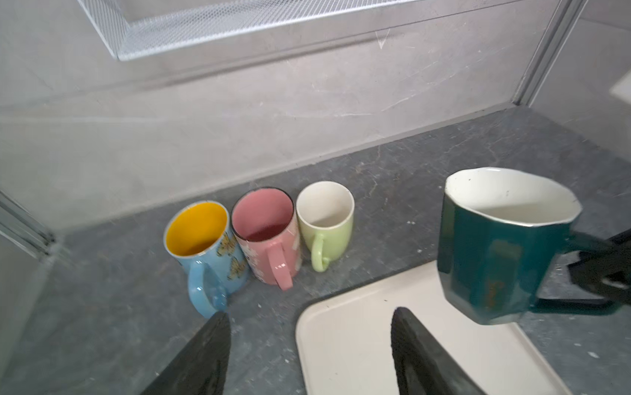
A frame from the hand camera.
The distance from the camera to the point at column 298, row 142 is 56 centimeters.
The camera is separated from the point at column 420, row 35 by 49 centimeters.
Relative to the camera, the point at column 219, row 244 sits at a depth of 31 centimeters.
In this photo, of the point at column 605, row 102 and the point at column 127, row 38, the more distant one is the point at column 605, row 102.
